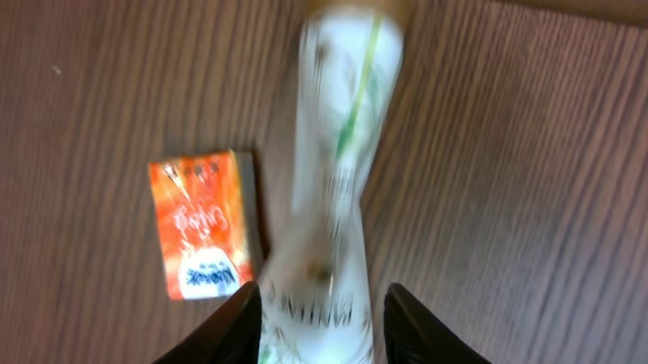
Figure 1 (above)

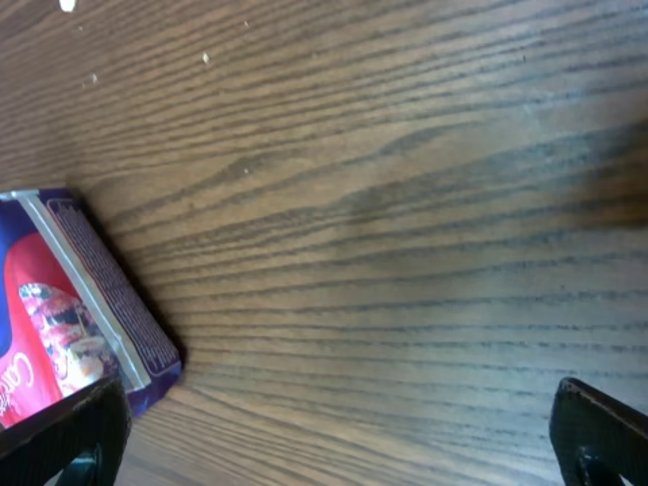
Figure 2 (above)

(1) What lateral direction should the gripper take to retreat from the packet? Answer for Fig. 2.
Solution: right
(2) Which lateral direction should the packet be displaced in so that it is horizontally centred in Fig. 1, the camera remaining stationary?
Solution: right
